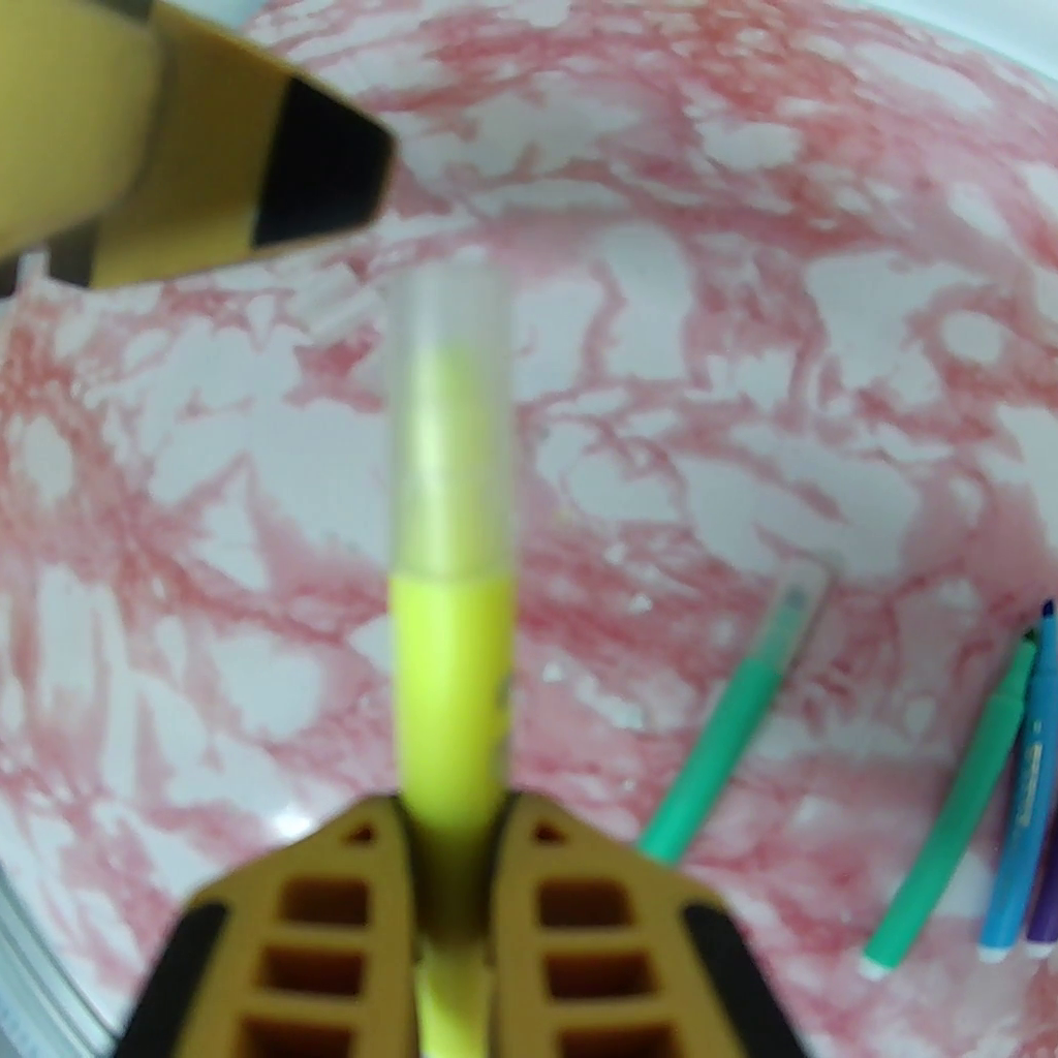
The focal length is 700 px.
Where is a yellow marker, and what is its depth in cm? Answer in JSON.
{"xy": [448, 372], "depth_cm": 7.4}
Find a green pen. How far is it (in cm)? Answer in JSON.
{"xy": [918, 898], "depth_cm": 14.2}
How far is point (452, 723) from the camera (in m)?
0.078
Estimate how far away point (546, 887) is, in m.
0.067
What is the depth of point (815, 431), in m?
0.216
